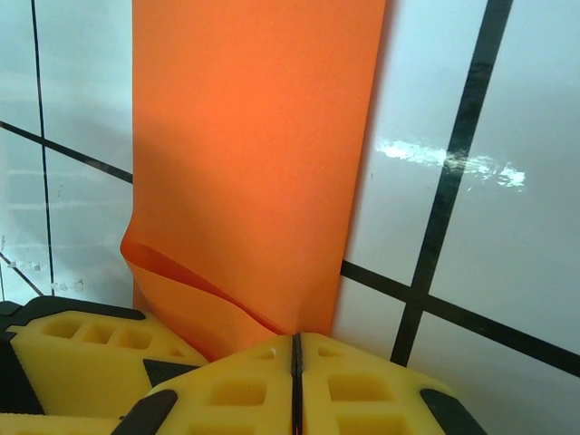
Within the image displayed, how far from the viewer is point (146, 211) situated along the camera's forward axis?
0.442 feet

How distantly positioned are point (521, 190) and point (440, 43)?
0.031 meters

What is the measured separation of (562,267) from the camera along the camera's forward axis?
0.061m

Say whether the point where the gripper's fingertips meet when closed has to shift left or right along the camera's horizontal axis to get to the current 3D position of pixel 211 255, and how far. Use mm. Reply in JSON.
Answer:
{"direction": "left", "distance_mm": 27}

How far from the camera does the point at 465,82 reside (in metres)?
0.065

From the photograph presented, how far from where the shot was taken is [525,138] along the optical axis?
61mm

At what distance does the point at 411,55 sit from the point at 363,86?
0.43 inches

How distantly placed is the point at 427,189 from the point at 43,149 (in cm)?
19.9

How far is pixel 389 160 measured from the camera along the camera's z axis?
77 millimetres

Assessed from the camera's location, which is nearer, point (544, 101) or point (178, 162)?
point (544, 101)

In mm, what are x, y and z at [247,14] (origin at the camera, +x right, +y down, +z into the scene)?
(-11, -53, 92)

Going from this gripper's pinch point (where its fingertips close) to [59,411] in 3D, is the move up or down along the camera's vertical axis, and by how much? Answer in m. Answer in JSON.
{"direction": "down", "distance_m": 0.027}

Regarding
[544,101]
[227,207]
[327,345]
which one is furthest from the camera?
[227,207]

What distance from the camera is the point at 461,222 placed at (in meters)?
0.070

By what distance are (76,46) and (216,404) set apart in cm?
15.5

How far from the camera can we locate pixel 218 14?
98 millimetres

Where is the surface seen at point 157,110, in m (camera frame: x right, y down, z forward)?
(-0.045, -0.038, 0.121)

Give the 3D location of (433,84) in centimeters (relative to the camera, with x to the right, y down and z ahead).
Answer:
(2.8, -2.6, 6.9)

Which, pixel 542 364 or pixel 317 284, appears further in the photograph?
pixel 317 284

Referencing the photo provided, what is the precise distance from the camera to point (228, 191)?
0.105 metres

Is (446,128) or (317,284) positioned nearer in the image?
(446,128)

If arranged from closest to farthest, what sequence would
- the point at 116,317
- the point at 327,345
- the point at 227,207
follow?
the point at 327,345 < the point at 227,207 < the point at 116,317

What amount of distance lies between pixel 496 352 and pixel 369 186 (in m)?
0.042

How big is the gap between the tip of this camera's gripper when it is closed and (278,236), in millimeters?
31

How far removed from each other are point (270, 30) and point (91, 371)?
0.111m

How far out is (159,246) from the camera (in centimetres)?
13.3

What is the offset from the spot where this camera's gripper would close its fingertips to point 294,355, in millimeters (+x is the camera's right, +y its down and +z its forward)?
(-1, -5, -16)
